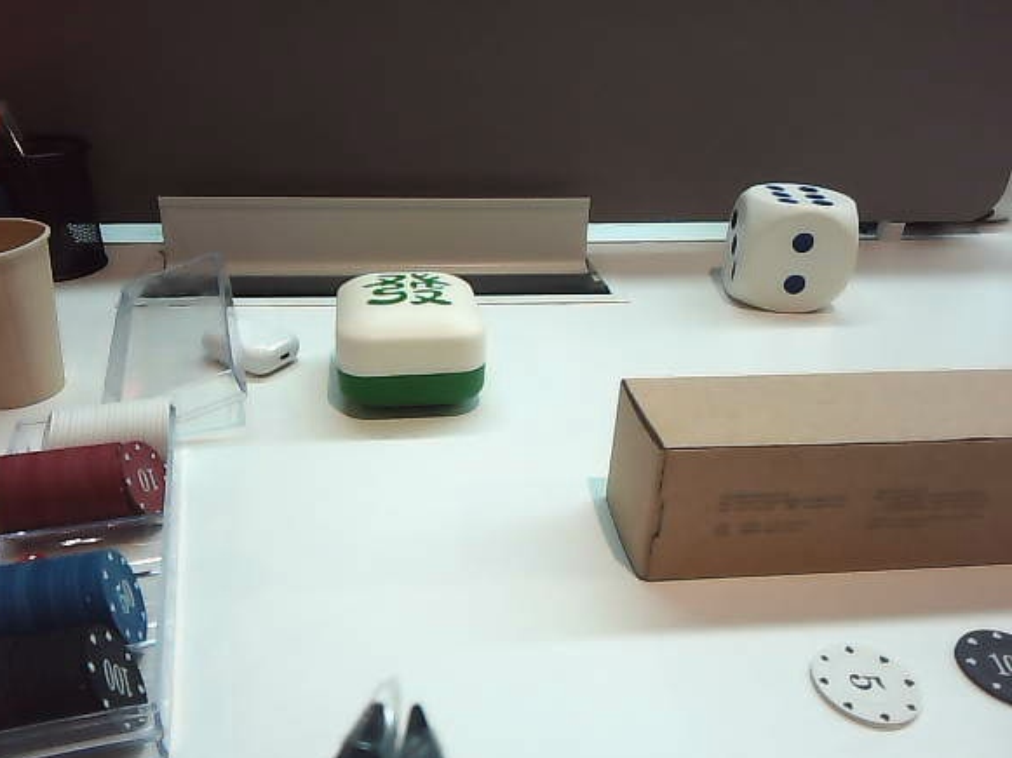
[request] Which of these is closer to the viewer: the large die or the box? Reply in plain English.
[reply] Comparing the large die with the box, the nearer to the camera is the box.
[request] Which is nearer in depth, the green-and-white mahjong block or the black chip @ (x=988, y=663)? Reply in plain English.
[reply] Comparing the green-and-white mahjong block with the black chip @ (x=988, y=663), the nearer to the camera is the black chip.
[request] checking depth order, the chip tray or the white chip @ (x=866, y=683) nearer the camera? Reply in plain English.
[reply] Out of the chip tray and the white chip @ (x=866, y=683), closest to the camera is the chip tray.
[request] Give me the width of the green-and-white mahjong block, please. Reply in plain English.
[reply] In reality, the green-and-white mahjong block is 8.4 cm wide.
